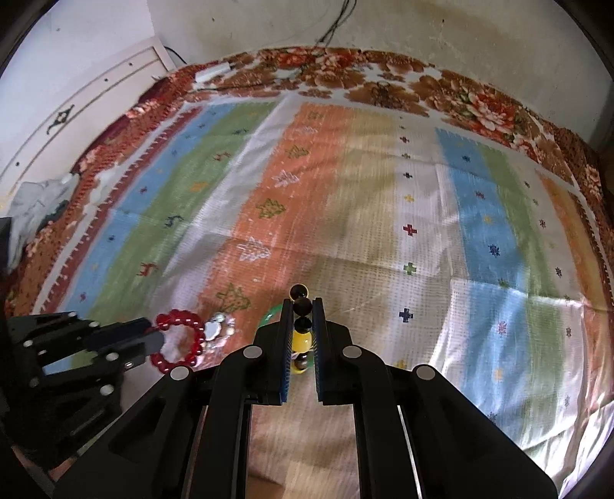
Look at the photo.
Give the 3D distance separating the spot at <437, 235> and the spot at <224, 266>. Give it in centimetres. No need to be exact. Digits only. 28
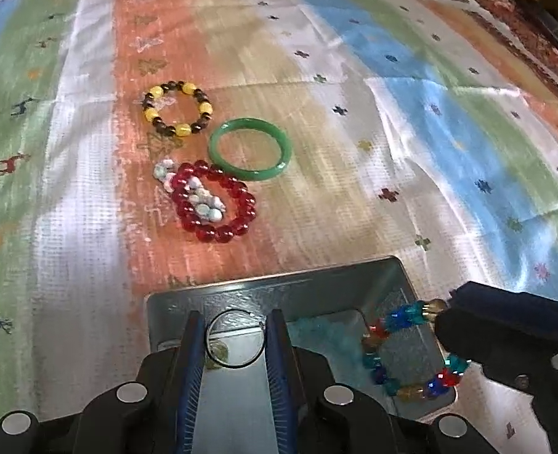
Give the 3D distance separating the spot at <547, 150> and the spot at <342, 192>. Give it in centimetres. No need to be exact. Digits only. 39
